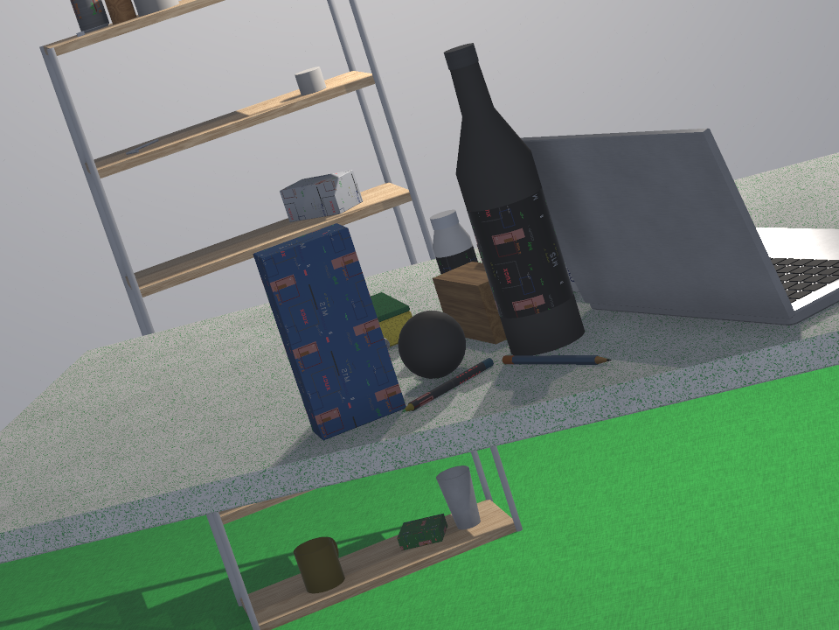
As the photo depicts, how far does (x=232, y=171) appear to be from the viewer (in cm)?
522.5

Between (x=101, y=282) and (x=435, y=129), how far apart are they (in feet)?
3.341

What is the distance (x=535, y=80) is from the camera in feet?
17.739

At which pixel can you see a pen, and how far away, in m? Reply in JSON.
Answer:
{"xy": [449, 385], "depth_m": 1.820}

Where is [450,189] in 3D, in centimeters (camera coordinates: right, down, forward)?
(8.7, -35.4, 539.3)

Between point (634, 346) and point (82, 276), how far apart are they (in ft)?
11.704

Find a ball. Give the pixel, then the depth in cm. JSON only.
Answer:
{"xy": [432, 344], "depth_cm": 183.9}

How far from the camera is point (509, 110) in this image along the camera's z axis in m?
5.402

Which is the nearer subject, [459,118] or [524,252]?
[524,252]

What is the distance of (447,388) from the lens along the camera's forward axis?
71.56 inches

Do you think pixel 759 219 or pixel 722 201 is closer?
pixel 722 201

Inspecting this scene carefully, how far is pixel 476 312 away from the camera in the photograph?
1943mm

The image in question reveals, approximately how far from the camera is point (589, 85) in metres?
5.451

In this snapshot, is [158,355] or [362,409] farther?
[158,355]

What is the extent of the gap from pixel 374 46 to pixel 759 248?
12.133 ft

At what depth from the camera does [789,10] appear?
5574 millimetres

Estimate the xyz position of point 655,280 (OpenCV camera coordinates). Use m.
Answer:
(0.224, -0.033, 1.819)

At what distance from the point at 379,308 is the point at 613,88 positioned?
3.505 m

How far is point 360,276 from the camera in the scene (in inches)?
70.05
